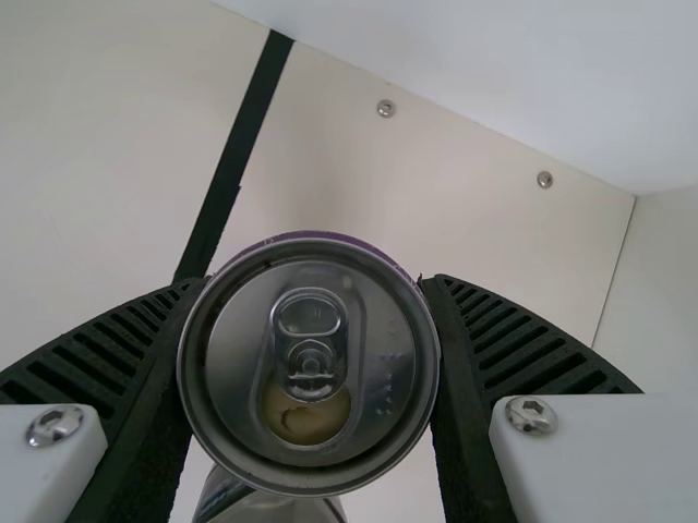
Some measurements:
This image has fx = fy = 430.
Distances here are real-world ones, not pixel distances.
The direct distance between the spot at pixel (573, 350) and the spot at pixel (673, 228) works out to 30.8 centimeters.
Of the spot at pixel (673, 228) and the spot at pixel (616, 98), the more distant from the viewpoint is the spot at pixel (673, 228).
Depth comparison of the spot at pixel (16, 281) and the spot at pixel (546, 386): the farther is the spot at pixel (16, 281).
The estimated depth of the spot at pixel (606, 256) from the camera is 34.8 centimeters.
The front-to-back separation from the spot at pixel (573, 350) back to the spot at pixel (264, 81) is 22.0 centimeters.
